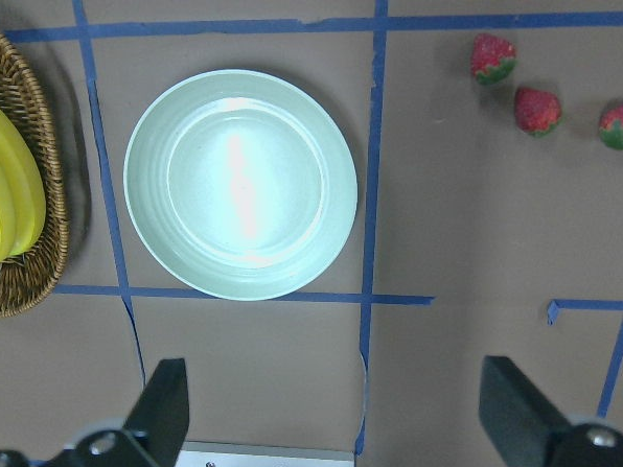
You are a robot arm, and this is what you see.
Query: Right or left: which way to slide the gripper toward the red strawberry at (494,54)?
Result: right
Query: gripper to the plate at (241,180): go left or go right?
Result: left
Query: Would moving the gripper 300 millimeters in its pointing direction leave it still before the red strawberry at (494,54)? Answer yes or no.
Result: no
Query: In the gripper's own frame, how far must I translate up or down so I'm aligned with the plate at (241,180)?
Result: up: 4.2 centimeters
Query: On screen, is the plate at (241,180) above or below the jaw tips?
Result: above
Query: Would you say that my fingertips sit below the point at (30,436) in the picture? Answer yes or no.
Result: no
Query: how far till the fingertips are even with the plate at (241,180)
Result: about 27.4 centimeters
